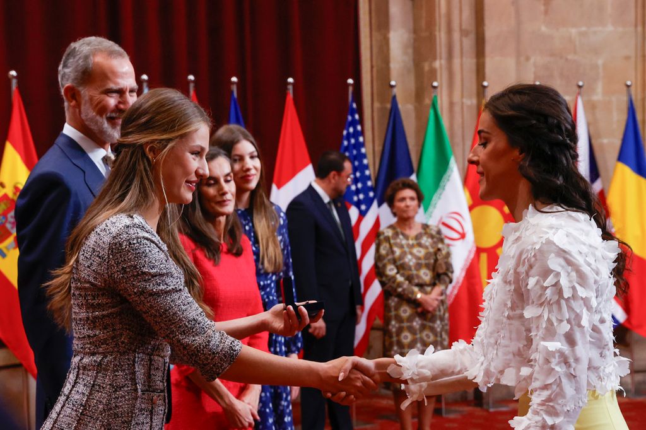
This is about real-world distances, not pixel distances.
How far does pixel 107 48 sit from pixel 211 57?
3475mm

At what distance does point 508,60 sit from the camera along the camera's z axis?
6109 millimetres

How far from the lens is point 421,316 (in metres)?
5.17

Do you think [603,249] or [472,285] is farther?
[472,285]

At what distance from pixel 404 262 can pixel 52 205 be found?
129 inches

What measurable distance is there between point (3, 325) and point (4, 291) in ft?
0.69

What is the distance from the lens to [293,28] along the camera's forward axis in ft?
19.9

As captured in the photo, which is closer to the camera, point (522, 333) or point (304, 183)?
point (522, 333)

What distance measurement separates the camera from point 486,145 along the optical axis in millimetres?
2016

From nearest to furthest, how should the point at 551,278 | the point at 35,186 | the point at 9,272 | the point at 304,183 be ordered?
the point at 551,278, the point at 35,186, the point at 9,272, the point at 304,183

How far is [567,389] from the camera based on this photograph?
5.41 feet

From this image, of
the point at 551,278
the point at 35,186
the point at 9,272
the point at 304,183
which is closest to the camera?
the point at 551,278

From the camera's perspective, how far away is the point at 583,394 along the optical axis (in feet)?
5.48

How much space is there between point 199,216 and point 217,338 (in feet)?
4.14

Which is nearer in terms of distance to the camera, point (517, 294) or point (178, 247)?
point (517, 294)

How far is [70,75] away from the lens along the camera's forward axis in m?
2.49

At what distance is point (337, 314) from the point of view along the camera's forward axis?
5016mm

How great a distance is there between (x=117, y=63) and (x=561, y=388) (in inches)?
65.7

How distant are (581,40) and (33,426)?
4.97 metres

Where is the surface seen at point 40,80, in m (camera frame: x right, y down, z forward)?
(-1.94, -0.93, 5.37)

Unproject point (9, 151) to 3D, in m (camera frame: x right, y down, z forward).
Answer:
(-1.92, -0.39, 4.79)

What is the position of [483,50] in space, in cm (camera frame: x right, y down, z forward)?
(125, -129, 610)

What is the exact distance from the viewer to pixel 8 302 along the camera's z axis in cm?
466
